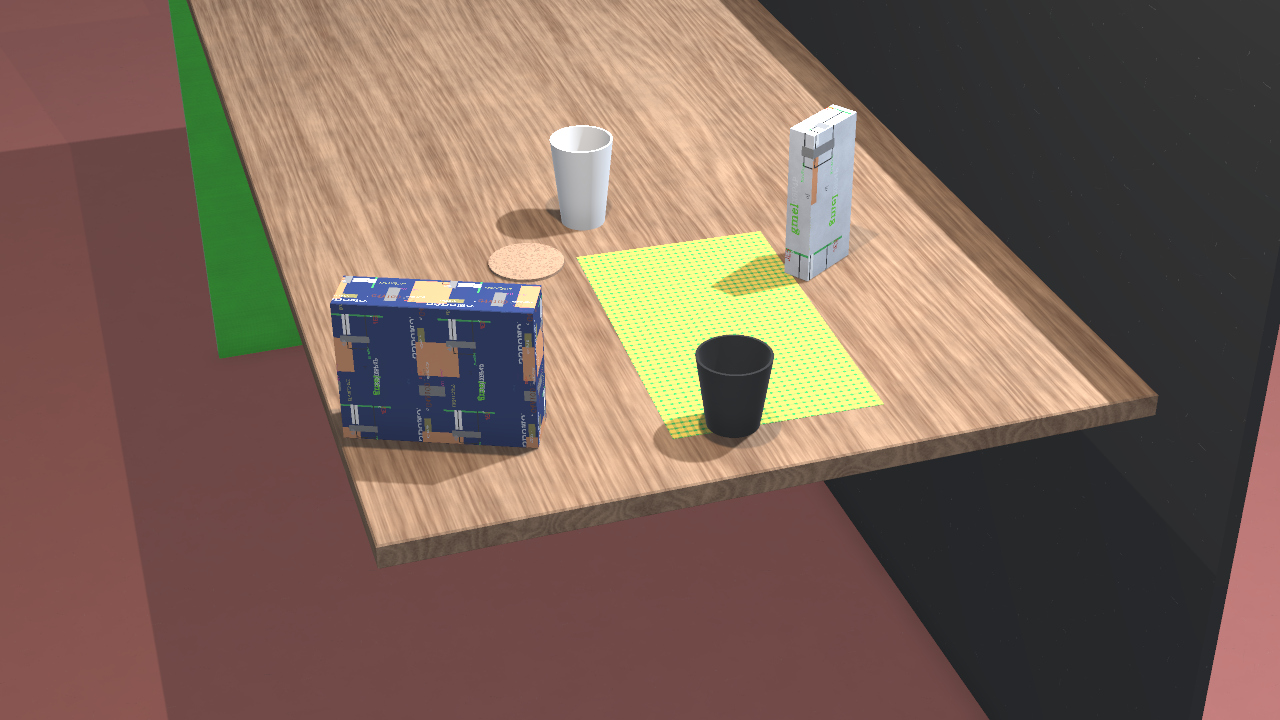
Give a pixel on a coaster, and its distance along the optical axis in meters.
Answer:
[526,262], 2.379 meters

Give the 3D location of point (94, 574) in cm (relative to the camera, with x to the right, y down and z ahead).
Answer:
(-93.5, 36.8, 332.4)

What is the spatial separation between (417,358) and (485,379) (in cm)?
7.3

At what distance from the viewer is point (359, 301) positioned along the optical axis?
6.489 ft

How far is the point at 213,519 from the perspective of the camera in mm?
3456

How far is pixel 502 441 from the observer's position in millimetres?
2044

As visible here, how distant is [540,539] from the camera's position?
340.1 cm

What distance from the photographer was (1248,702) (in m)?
3.034

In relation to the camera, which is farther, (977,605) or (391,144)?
(977,605)

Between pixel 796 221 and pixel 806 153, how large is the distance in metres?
0.093

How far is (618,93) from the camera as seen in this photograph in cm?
281.4

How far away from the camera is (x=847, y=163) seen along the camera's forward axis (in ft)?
7.609

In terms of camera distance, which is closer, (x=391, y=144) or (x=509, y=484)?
(x=509, y=484)

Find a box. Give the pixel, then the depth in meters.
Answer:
(819, 191), 2.291 meters

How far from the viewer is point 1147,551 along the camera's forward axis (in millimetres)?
2441

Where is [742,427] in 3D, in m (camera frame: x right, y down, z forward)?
(0.108, 0.071, 2.050)

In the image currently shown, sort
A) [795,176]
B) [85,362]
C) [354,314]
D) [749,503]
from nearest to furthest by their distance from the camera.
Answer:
[354,314] < [795,176] < [749,503] < [85,362]

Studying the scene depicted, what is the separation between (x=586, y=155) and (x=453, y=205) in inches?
8.80

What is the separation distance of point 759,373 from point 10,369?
233.3 centimetres
